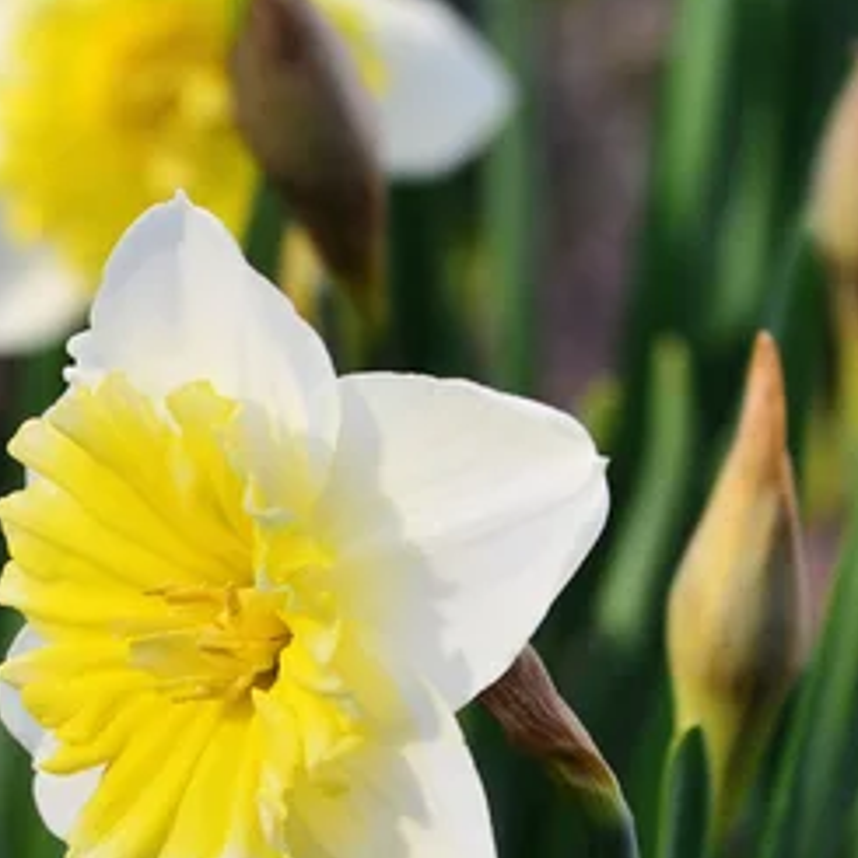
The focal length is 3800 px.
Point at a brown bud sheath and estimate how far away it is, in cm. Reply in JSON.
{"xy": [740, 593], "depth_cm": 40.5}
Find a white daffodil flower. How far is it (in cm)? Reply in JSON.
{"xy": [271, 618], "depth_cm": 37.3}
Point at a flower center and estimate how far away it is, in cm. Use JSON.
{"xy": [173, 635], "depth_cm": 37.3}
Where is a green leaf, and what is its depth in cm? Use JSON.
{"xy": [828, 747], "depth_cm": 42.7}
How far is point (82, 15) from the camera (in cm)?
54.2
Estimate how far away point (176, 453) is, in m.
0.368
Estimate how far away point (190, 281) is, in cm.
37.5
